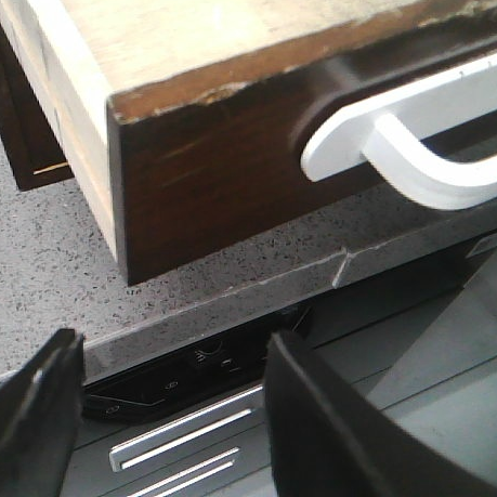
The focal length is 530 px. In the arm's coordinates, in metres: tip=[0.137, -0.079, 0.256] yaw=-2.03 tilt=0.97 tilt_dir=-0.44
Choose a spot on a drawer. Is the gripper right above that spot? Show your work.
Drawer: at (183, 90)
Spot straight below the gripper: (171, 484)
Error right in the image: about -0.001 m
Error up in the image: about 0.055 m
Image right, in the arm's axes = (cos(yaw), sin(yaw)) = (cos(-2.03), sin(-2.03)) = (-0.443, -0.896)
Image up, in the arm's axes = (-sin(yaw), cos(yaw)) = (0.896, -0.443)
Move = error right * image right + error up * image up = -0.001 * (-0.443, -0.896) + 0.055 * (0.896, -0.443) = (0.050, -0.023) m
New position = tip + move = (0.137, -0.079) + (0.050, -0.023) = (0.187, -0.102) m
Distance to move = sqrt(0.050^2 + (-0.023)^2) = 0.055 m
Lined up (within 0.02 m)? 0.055 >= 0.02, so no
